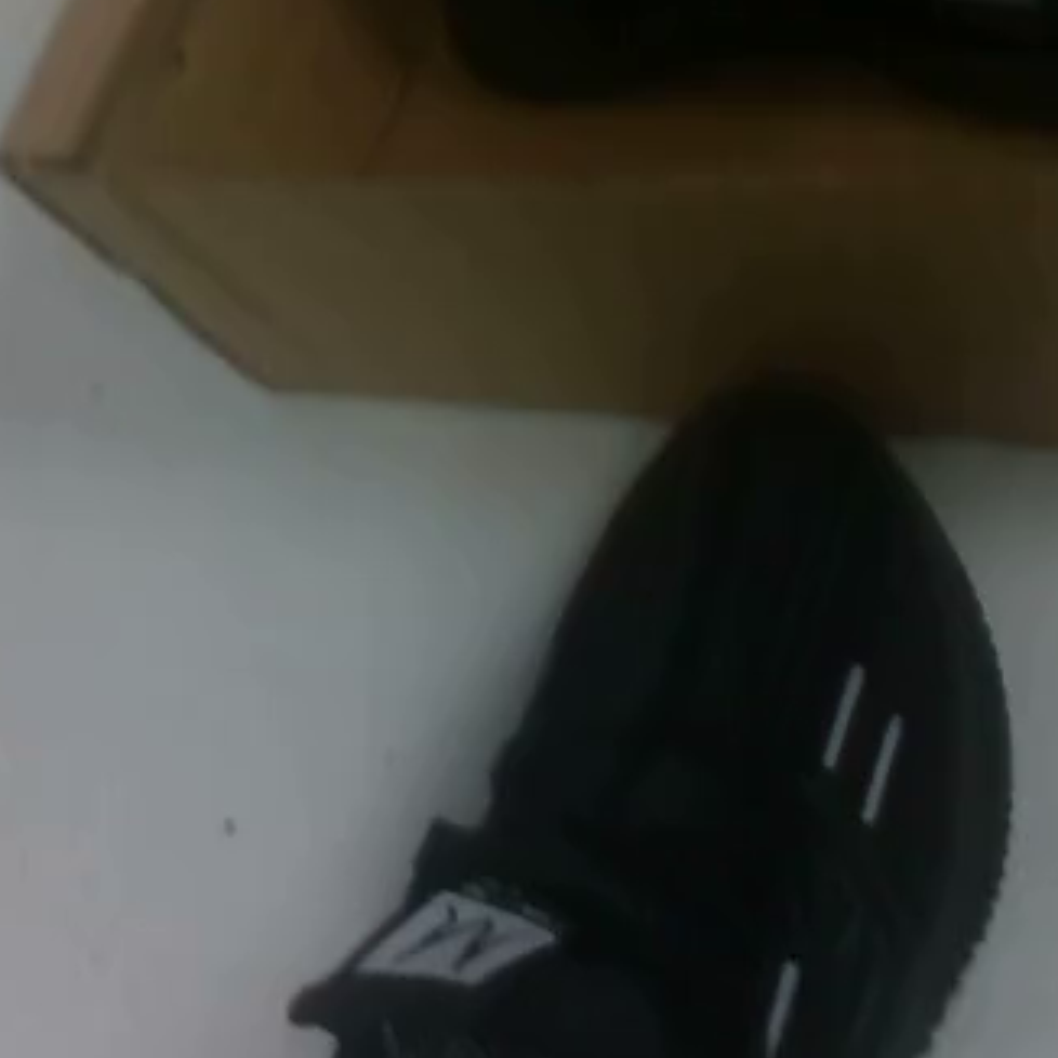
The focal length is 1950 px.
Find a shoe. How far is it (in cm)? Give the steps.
Position in the image: (715, 897)
Endpoints: (527, 715), (950, 992)
Apparent span = sqrt((950 - 527)^2 + (992 - 715)^2) = 506 px
Actual span: about 10.2 cm
Depth = focal length * actual span / apparent span = 1950 * 10.2 / 506 = 39.3 cm
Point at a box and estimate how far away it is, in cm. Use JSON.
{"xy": [248, 118], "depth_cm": 54.4}
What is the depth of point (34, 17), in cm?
70.5
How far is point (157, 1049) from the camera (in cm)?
47.1
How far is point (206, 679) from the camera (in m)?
0.522
